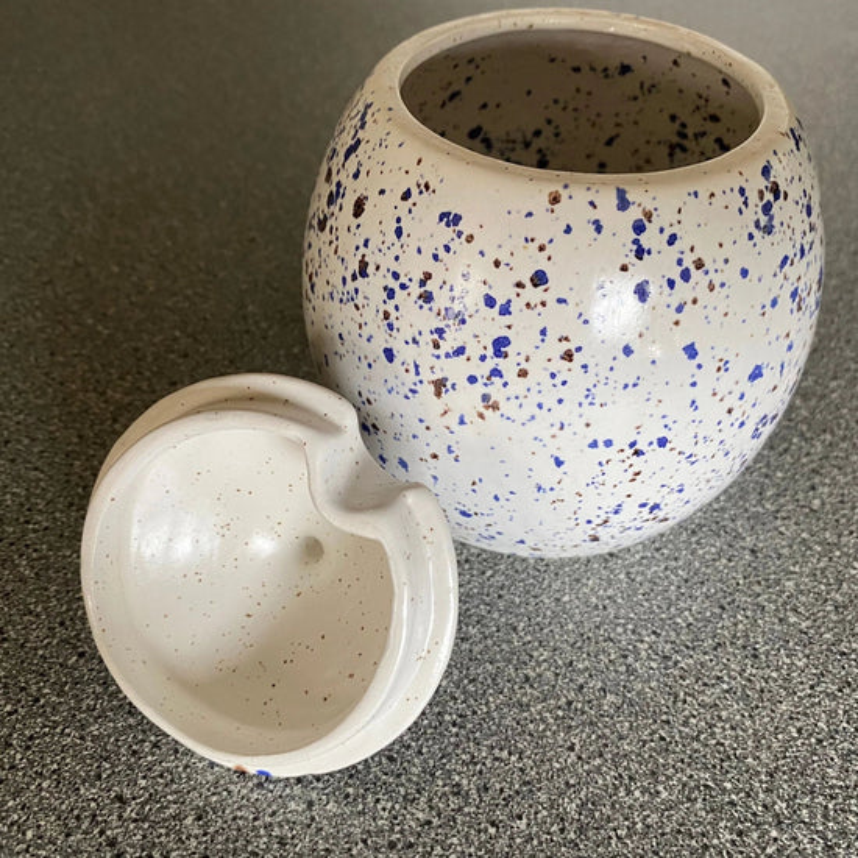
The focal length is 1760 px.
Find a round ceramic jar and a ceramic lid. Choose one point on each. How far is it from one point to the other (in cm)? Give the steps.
Round ceramic jar: at (562, 272), depth ≈ 32.4 cm
Ceramic lid: at (265, 577), depth ≈ 36.2 cm
Offset in the image plane ≈ 8.3 cm
Depth offset = 36.2 − 32.4 = 3.8 cm
Distance = √(offset in the image plane² + depth offset²) = √(8.3² + 3.8²) = 9.1 cm
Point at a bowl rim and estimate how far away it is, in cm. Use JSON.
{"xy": [592, 24], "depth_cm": 39.2}
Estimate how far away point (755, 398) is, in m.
0.347
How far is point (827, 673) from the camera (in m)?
0.375
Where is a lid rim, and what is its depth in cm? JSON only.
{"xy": [362, 521], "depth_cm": 33.8}
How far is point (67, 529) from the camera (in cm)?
39.8
